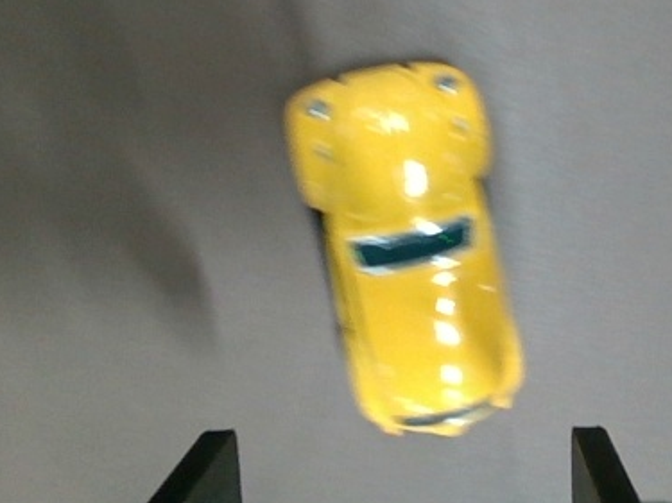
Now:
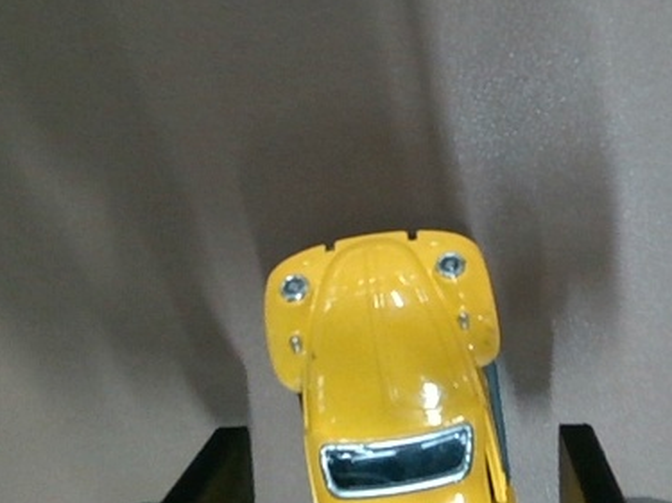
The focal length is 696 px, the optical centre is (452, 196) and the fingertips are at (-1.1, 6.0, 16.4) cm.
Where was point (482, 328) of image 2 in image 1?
[476, 135]
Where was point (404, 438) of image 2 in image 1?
[419, 227]
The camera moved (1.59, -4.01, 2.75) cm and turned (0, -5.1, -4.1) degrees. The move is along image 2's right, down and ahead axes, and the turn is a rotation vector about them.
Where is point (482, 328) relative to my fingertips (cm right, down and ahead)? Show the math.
Same point in image 1: (476, 135)
Lens distortion: small
Without the rotation = (476, 135) rotated by (0, 5.1, 4.1) degrees = (543, 139)
Shift in y = 139 − 328 = -189 px
Pixels from centre = 139 − 196 = -57 px
Depth = (focal length × move down − pixels from centre × move ahead) / shift = (696 × (-4.01) − (-57) × 2.75) / (-189) = (-2790.96 − (-156.75)) / (-189) = -2634.21 / (-189) = 13.9 cm
Right of the camera = (x − centre x) × depth / focal length = (482 − 452) × 13.9 / 696 = 0.6 cm
Down from the camera = (y − centre y) × depth / focal length = (328 − 196) × 13.9 / 696 = 2.6 cm
From the fingertips = (right, down, depth) − fingertips = (0.6, 2.6, 13.9) − (-1.1, 6.0, 16.4) = (1.7, -3.4, -2.5) cm
Between the fingers? no
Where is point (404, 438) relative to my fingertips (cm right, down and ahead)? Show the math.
Same point in image 1: (419, 227)
Lens distortion: small
Without the rotation = (419, 227) rotated by (0, 5.1, 4.1) degrees = (479, 227)
Shift in y = 227 − 438 = -211 px
Pixels from centre = 227 − 196 = 31 px
Depth = (focal length × move down − pixels from centre × move ahead) / shift = (696 × (-4.01) − 31 × 2.75) / (-211) = (-2790.96 − 85.25) / (-211) = -2876.21 / (-211) = 13.6 cm
Right of the camera = (x − centre x) × depth / focal length = (404 − 452) × 13.6 / 696 = -0.9 cm
Down from the camera = (y − centre y) × depth / focal length = (438 − 196) × 13.6 / 696 = 4.7 cm
From the fingertips = (right, down, depth) − fingertips = (-0.9, 4.7, 13.6) − (-1.1, 6.0, 16.4) = (0.2, -1.3, -2.8) cm
Between the fingers? maybe
